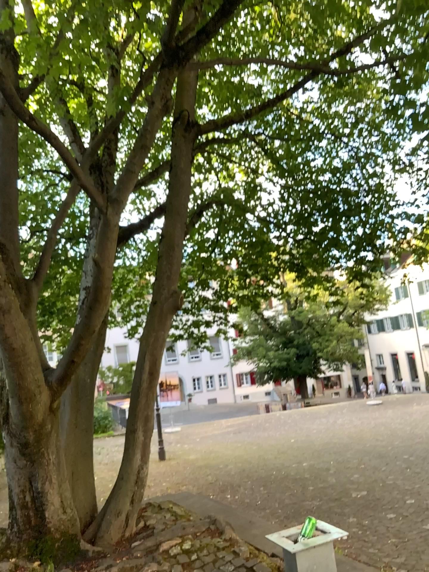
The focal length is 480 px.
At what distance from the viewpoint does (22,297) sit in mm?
3229

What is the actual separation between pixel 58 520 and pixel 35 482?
1.37 feet

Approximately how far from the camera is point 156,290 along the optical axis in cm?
438

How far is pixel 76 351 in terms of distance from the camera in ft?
12.0

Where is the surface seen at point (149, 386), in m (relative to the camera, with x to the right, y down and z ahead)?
(-0.59, 0.99, 4.42)

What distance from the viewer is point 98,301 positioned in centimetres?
342

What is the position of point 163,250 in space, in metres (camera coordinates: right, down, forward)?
(-0.46, -0.27, 4.41)

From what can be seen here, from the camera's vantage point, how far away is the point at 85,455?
14.7 feet

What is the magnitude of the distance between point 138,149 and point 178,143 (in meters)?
1.54

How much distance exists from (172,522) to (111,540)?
0.54 m

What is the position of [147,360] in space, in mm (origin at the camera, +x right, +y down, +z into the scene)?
(-611, 739, 4426)

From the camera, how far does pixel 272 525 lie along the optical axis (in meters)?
4.40

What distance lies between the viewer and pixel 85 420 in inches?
177

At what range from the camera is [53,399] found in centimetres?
372

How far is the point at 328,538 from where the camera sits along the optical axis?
274 centimetres

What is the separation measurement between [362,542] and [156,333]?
2.53m
